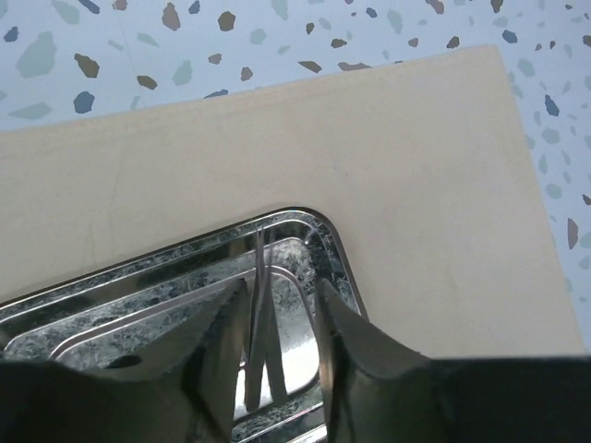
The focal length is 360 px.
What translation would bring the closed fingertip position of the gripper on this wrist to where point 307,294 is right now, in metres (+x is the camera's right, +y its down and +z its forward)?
(0.013, 0.026, 0.109)

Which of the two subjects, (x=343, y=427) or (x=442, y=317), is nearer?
(x=343, y=427)

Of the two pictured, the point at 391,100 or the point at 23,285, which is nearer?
the point at 23,285

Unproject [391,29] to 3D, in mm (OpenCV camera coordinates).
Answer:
(75, -161, 295)

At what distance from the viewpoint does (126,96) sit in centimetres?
24.5

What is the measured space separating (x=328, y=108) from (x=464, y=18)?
15.8cm

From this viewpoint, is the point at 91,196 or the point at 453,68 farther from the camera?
the point at 453,68

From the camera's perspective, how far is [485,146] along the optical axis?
300mm

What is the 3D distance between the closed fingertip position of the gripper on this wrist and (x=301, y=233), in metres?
0.112

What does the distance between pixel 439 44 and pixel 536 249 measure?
193 millimetres

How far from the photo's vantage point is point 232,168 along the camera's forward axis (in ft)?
0.833

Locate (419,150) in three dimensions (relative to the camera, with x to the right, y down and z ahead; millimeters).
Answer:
(95, -59, 287)

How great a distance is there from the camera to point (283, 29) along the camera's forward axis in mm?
274

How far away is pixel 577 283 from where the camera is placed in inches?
12.37

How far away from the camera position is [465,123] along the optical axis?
298 mm

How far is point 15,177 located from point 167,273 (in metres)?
0.112

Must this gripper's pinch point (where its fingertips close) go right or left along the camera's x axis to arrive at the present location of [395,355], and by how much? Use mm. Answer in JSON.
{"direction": "right", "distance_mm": 27}

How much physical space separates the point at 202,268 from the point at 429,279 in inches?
6.74

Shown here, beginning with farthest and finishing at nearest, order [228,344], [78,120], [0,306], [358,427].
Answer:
[78,120], [0,306], [228,344], [358,427]

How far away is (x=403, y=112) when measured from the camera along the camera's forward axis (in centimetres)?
28.7

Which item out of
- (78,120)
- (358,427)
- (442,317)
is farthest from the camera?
(442,317)

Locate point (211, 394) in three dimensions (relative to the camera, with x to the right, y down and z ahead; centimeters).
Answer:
(-2.2, 4.1, 8.6)

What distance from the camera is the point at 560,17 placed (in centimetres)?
33.5

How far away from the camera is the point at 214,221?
0.248 metres

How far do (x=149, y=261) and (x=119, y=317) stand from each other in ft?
0.131

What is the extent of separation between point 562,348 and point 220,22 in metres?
0.382

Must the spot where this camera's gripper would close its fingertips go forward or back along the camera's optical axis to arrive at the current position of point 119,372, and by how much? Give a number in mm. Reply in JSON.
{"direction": "back", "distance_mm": 85}
